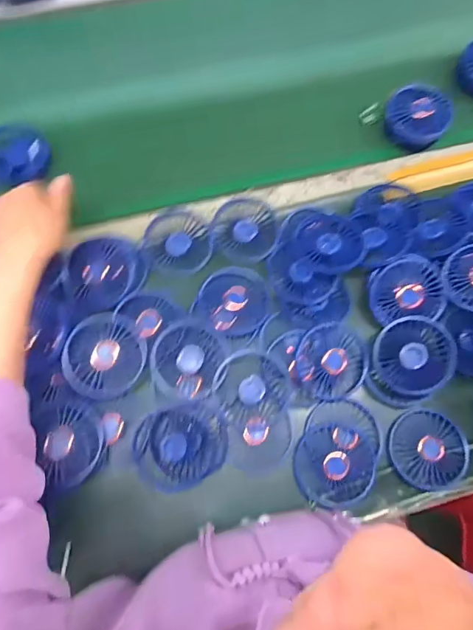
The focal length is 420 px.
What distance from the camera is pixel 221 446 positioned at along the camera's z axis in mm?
475

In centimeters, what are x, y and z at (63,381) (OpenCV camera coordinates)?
(-19.3, 7.4, 47.1)

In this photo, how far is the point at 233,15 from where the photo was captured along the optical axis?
64.2 cm

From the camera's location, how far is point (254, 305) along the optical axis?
1.698 feet

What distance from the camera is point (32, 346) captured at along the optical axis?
0.47 m

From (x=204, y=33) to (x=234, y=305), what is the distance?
1.456 ft

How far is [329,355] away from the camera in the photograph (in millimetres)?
480

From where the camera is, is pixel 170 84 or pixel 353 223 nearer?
pixel 353 223

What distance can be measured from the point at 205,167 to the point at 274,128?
0.434ft

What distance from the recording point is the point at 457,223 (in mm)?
539

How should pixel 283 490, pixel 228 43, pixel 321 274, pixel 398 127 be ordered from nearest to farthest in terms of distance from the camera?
pixel 283 490 < pixel 321 274 < pixel 398 127 < pixel 228 43

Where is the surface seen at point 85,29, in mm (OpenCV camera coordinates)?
(-216, -411, 610)

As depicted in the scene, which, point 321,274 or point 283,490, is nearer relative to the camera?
point 283,490

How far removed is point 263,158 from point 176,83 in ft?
0.59

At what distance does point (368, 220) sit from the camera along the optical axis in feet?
1.80

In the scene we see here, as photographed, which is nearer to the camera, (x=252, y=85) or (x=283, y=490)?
(x=283, y=490)

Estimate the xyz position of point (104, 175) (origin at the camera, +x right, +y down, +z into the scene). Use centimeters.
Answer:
(-21.3, -22.4, 68.4)

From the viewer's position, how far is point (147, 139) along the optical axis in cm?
69.6

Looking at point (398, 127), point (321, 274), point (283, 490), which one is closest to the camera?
point (283, 490)

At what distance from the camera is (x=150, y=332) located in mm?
496

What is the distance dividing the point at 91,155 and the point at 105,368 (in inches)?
14.77

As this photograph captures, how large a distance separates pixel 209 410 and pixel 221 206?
0.888ft

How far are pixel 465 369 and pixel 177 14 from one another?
645 mm
